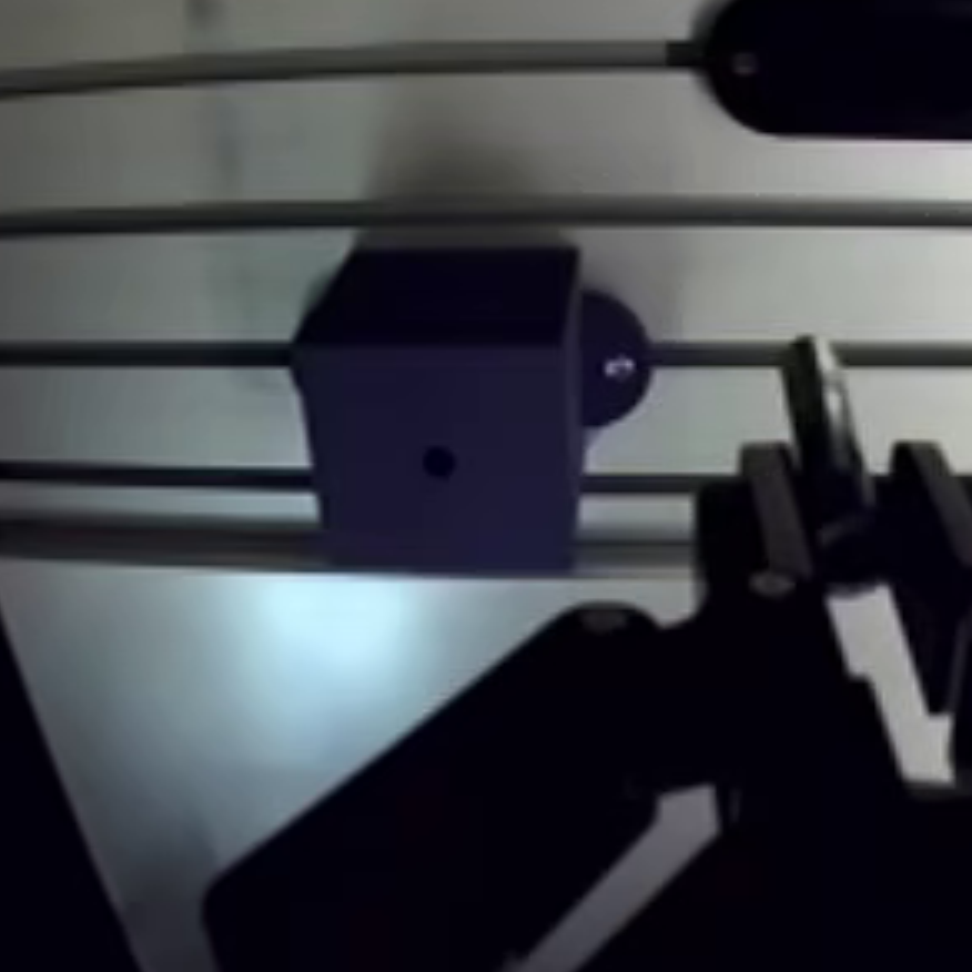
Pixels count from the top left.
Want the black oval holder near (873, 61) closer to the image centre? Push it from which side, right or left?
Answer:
right
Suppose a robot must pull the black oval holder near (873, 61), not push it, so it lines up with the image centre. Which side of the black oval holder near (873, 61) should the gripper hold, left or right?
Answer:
left
